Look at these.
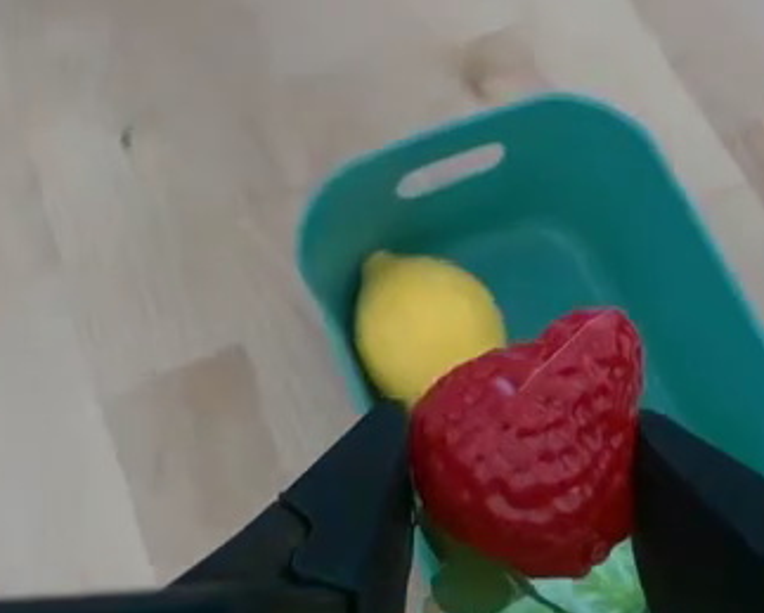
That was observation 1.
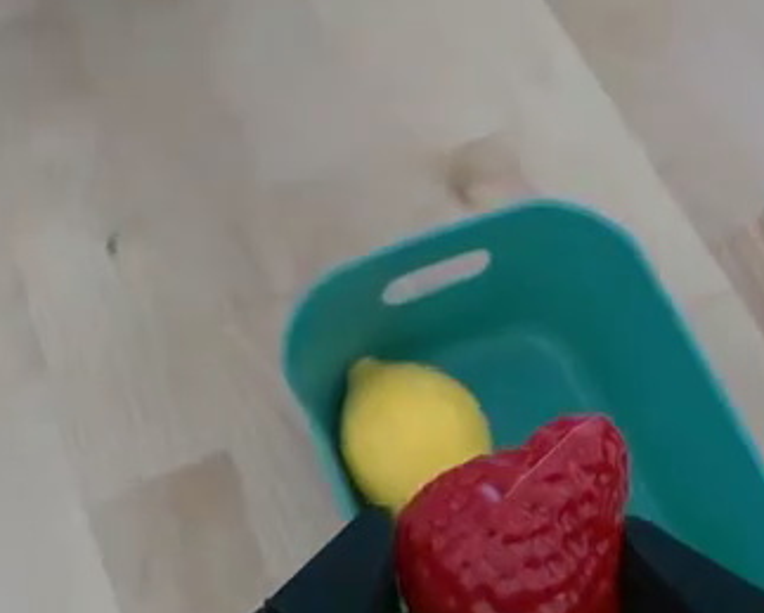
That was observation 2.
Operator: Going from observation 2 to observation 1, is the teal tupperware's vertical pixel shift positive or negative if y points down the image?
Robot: negative
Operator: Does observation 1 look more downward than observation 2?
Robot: yes
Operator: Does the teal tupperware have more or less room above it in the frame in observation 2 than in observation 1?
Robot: more
